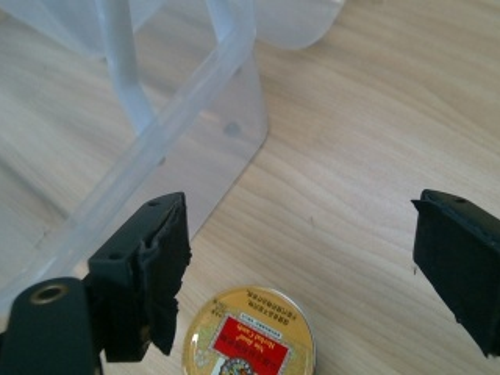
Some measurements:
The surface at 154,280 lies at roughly 3 inches from the camera.
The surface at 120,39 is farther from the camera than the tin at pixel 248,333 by 5 inches.
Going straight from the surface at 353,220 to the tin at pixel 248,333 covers 4 inches.
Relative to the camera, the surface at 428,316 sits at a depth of 7 inches.
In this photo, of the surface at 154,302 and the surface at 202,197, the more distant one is the surface at 202,197.
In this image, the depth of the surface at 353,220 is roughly 8 inches.
